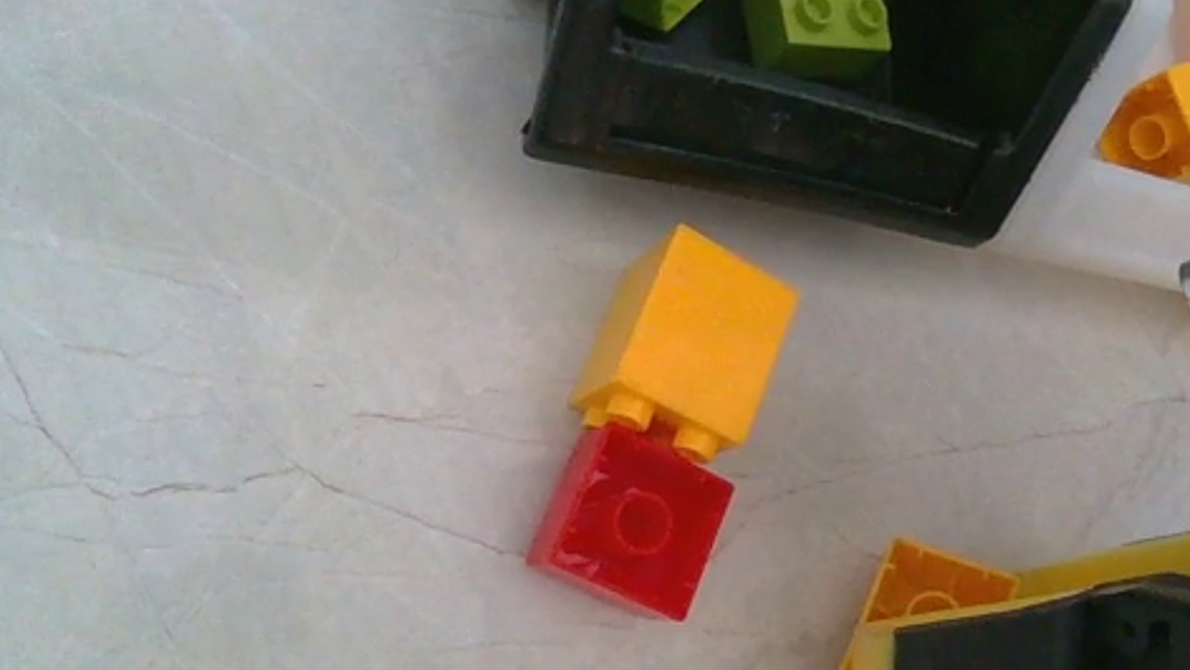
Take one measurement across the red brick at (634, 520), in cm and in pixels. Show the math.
True size ≈ 3.4 cm
Edge pixels: (603, 593), (668, 442)
Size in the image = √((668 − 603)² + (593 − 442)²) = 164 px
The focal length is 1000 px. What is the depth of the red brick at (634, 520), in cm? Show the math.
Depth = focal length × true size ÷ size in the image = 1000 × 3.4 ÷ 164 = 20.7 cm
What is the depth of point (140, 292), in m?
0.191
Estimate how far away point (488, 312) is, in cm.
22.1
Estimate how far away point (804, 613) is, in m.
0.244
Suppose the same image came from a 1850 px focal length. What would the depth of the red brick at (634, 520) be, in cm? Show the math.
Depth = focal length × true size ÷ size in the image = 1850 × 3.4 ÷ 164 = 38.4 cm
